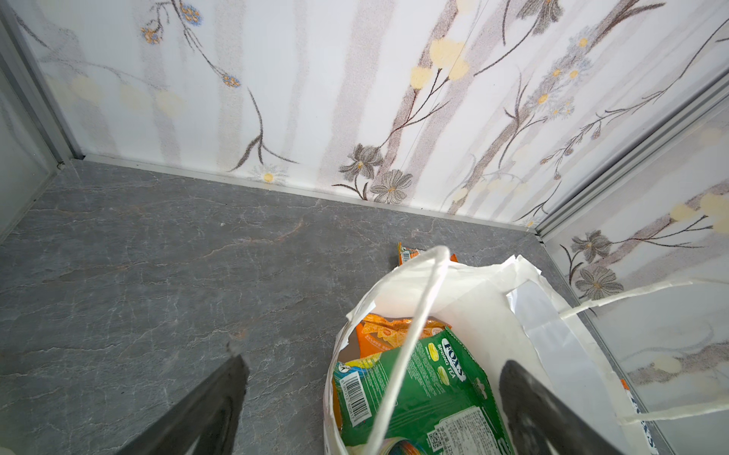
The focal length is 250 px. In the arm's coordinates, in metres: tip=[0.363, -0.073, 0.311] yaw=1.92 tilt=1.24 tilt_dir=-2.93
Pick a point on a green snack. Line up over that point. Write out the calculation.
Green snack: pixel (426, 393)
Where the gripper would land: (274, 444)
Gap right in the picture ~ 0.111 m
Gap up in the picture ~ 0.025 m
Picture right, in the arm's axes = (cos(yaw), sin(yaw)) = (cos(1.92), sin(1.92)) = (-0.342, 0.940)
Picture up, in the arm's axes = (-sin(yaw), cos(yaw)) = (-0.940, -0.342)
Move = gap right * picture right + gap up * picture up = 0.111 * (-0.342, 0.940) + 0.025 * (-0.940, -0.342) = (-0.061, 0.096) m
Goal = tip + move = (0.363, -0.073) + (-0.061, 0.096) = (0.302, 0.023) m
Length of the move = sqrt((-0.061)**2 + 0.096**2) = 0.114 m
Lined up already (within 0.02 m)? 0.114 >= 0.02, so no
